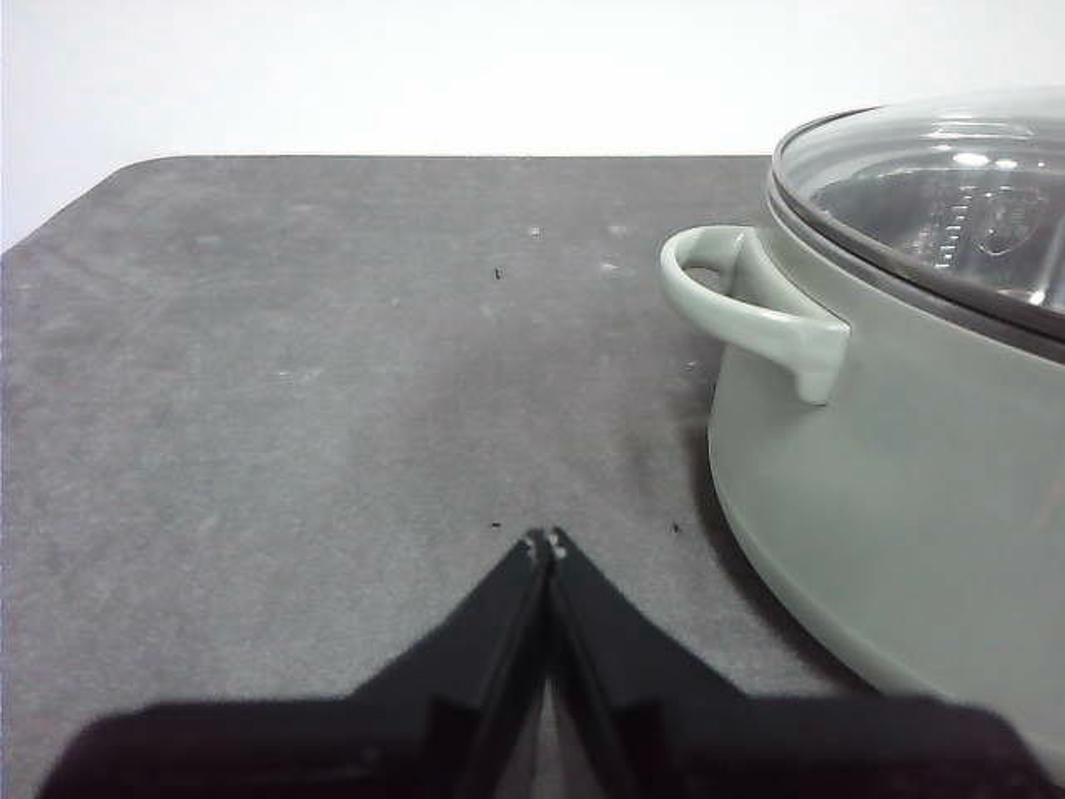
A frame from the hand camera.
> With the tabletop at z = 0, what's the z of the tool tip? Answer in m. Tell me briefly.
I'd estimate 0.116 m.
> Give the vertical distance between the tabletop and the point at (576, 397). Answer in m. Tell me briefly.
Its height is 0.000 m.
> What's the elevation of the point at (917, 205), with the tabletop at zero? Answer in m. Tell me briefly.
Its height is 0.109 m.
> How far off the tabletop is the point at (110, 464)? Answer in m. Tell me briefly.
Its height is 0.000 m.
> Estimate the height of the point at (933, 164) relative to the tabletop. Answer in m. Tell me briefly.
Its height is 0.123 m.
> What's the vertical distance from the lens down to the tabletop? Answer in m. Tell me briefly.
The camera is at 0.212 m.
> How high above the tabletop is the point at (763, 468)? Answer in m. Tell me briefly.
It's 0.062 m up.
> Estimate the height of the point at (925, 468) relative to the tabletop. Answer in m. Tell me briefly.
Its height is 0.095 m.
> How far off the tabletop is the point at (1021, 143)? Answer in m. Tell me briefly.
Its height is 0.130 m.
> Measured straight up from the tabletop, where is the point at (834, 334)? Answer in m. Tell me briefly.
Its height is 0.118 m.
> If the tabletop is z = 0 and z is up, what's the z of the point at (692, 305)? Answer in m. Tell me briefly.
Its height is 0.118 m.
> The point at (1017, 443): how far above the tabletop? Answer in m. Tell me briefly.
It's 0.112 m up.
